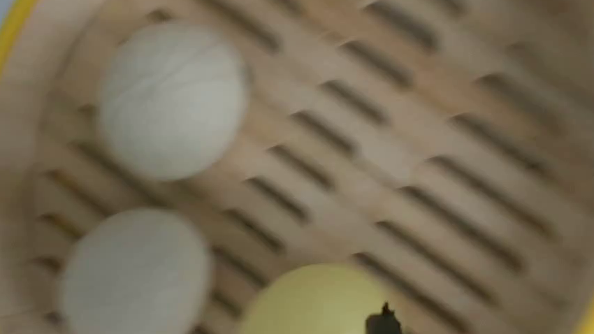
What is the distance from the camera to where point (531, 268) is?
212mm

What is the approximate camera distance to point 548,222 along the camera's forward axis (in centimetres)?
21.2

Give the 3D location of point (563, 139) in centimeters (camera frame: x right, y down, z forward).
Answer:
(8.8, -0.9, 21.2)

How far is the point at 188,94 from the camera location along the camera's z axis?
214mm

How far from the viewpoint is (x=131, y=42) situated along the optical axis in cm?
22.0

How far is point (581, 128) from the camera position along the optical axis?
0.681ft

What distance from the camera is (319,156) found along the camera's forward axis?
0.23 metres

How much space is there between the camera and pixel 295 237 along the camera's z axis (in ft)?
0.77

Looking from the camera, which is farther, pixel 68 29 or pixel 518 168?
pixel 68 29

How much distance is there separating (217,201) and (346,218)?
50 millimetres

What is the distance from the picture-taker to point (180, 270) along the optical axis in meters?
0.22

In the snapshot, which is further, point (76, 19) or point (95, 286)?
point (76, 19)

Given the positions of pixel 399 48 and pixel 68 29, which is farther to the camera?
pixel 68 29

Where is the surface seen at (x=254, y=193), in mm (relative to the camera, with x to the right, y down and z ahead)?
(-16, 10, 237)

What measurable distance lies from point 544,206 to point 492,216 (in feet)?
0.06

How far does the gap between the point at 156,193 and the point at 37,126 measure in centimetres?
5.7

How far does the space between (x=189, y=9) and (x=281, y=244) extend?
0.316ft

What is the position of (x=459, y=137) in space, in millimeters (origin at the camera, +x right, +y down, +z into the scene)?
(56, -10, 221)

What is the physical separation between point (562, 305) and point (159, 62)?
0.15 m

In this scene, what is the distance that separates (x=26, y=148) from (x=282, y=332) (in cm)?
13.0

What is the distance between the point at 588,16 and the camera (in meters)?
0.19
